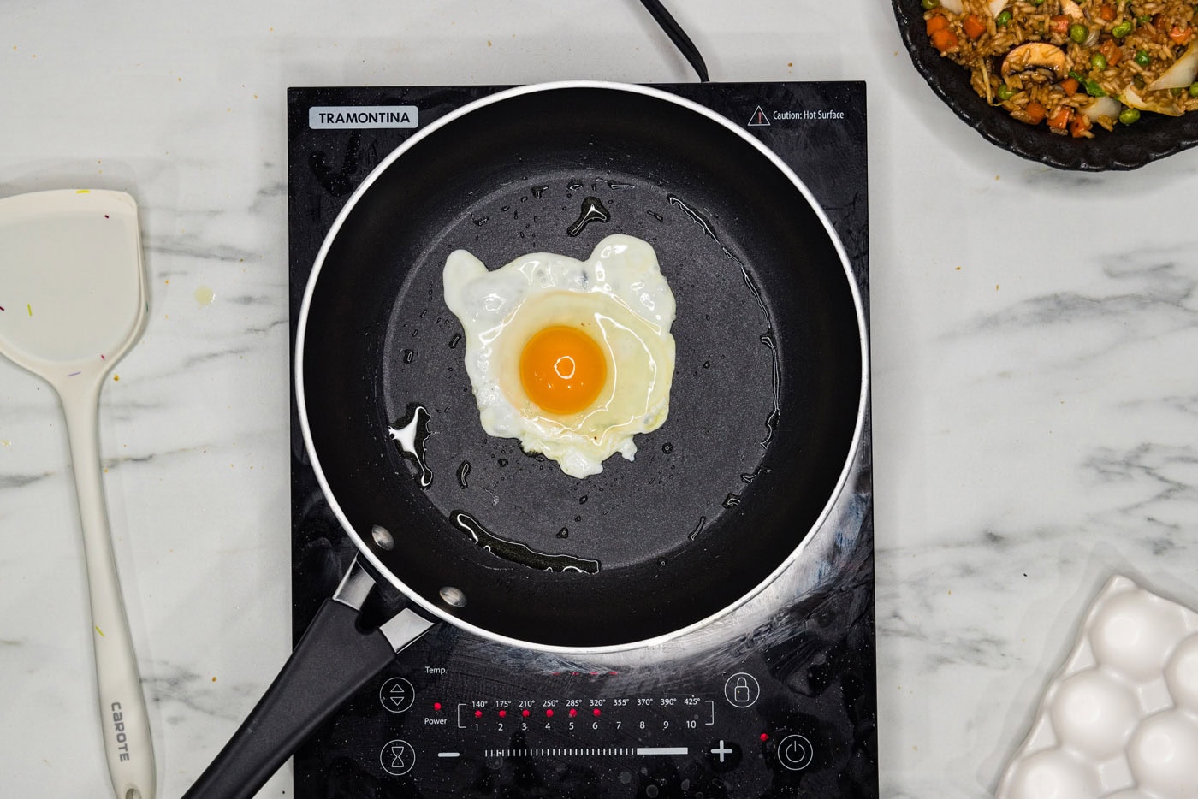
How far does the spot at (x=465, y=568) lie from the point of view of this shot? 60.5 cm
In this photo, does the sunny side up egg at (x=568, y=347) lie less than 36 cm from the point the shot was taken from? nope
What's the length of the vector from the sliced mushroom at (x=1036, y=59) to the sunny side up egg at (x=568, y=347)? 25.5 cm
